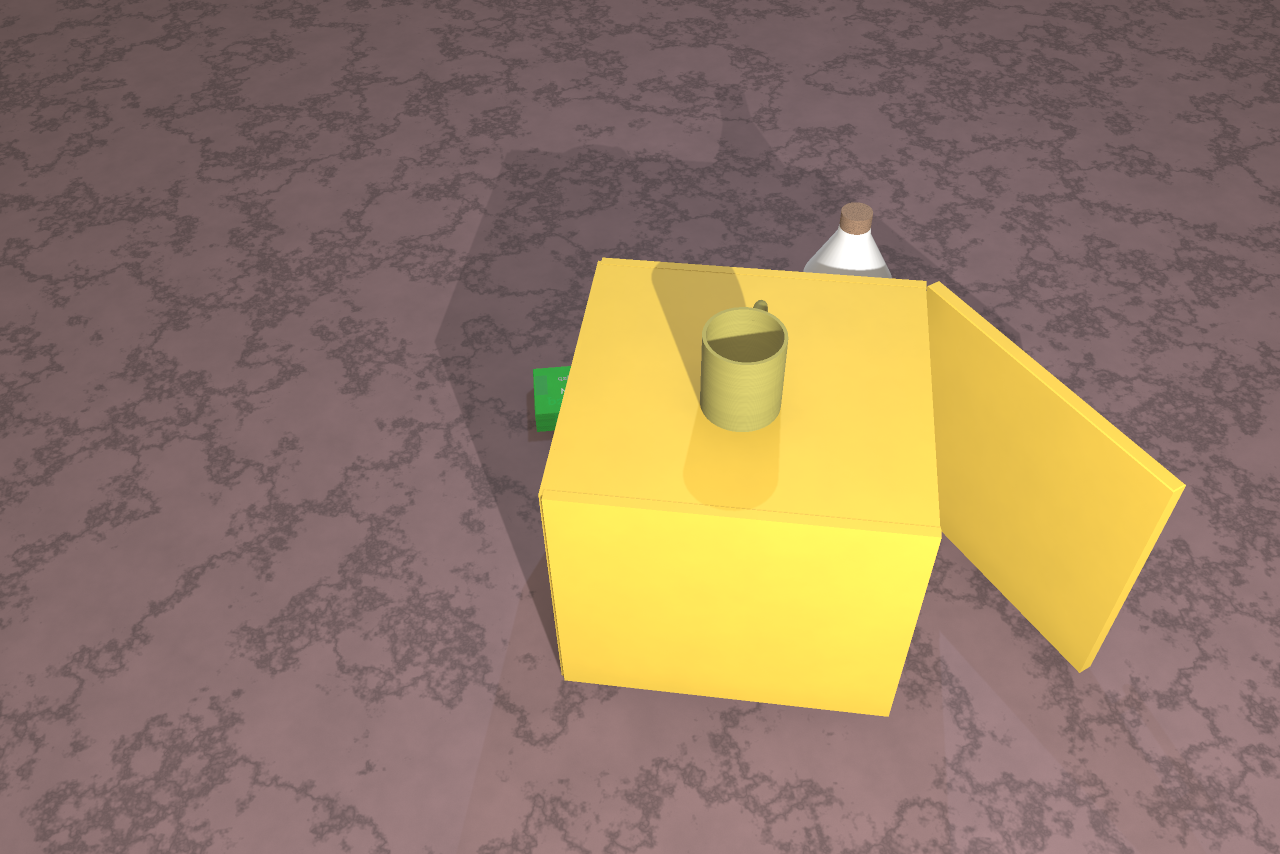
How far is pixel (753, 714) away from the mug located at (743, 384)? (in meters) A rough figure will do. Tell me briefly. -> Straight-line distance, pixel (753, 714) to the mug located at (743, 384): 0.35 m.
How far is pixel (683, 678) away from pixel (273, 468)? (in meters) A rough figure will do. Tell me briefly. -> Straight-line distance, pixel (683, 678) to pixel (273, 468): 0.54 m.
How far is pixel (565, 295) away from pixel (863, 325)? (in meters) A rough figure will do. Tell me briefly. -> Straight-line distance, pixel (565, 295) to pixel (863, 325): 0.55 m.
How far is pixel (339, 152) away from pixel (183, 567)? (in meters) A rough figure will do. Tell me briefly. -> Straight-line distance, pixel (339, 152) to pixel (183, 567): 0.77 m.
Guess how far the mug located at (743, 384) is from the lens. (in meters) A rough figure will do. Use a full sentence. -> The mug located at (743, 384) is at a depth of 0.88 m.
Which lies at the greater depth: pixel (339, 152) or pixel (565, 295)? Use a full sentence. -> Of pixel (339, 152) and pixel (565, 295), the more remote from the camera is pixel (339, 152).
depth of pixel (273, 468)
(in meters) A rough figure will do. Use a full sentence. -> Along the camera's viewing axis, pixel (273, 468) is 1.26 m out.
